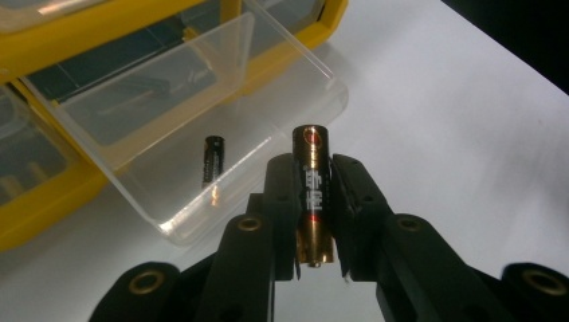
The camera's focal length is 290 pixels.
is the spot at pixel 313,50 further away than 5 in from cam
yes
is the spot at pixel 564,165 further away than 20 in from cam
no
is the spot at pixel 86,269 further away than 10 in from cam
no
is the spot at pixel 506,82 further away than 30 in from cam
no
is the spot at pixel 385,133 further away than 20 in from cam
no
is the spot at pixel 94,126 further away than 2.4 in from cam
yes
